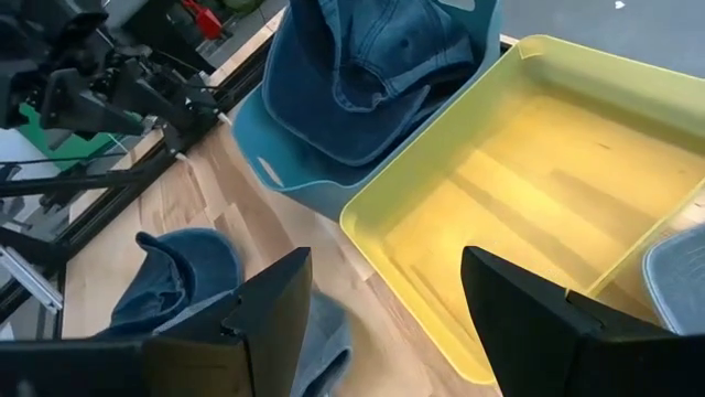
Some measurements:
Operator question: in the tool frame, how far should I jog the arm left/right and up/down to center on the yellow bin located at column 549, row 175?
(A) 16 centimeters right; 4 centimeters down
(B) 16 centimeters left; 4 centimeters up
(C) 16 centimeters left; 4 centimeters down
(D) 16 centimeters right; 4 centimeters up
(A)

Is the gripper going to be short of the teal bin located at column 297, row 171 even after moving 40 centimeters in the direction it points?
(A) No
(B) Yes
(A)

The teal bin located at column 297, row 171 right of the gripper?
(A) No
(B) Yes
(A)

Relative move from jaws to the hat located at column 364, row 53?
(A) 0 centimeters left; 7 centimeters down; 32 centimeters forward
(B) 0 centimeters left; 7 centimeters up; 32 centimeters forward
(B)

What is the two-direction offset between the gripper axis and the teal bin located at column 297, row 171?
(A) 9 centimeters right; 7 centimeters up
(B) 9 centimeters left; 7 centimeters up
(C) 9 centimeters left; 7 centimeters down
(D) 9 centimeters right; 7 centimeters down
(C)

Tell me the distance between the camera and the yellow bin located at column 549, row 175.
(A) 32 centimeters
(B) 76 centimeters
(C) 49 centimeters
(A)

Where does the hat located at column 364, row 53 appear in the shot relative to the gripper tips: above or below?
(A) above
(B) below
(A)

